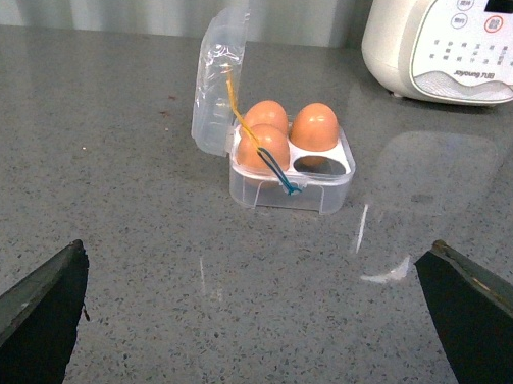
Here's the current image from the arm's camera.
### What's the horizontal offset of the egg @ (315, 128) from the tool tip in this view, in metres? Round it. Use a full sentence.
I need to move sideways to line up with the egg @ (315, 128), and the move is 0.08 m to the right.

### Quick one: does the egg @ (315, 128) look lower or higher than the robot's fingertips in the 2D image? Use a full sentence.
In the 2D image, the egg @ (315, 128) appears higher than the robot's fingertips.

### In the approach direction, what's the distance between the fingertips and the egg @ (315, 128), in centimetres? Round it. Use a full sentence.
Along where the gripper points, the separation between its tips and the egg @ (315, 128) is 24 cm.

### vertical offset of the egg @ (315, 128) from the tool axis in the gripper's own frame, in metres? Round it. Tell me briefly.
The gripper should go 0.07 m down.

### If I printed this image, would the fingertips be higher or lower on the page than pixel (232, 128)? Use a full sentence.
The fingertips are lower in the image.

